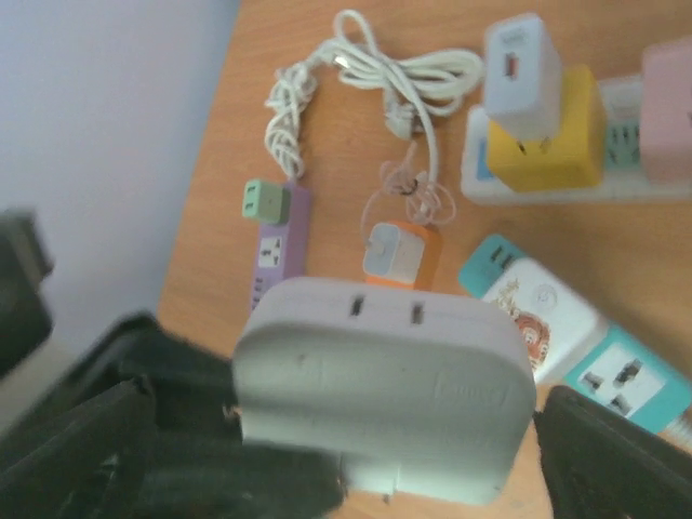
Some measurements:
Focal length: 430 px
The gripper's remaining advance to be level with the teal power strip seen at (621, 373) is 13 centimetres.
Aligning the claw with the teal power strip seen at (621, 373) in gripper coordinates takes 17 centimetres right and 11 centimetres down.
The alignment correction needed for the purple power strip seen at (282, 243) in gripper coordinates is 7 centimetres left and 12 centimetres down.
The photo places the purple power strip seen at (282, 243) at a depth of 47 centimetres.
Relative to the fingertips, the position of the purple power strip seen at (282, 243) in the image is higher.
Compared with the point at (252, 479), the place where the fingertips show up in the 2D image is higher.
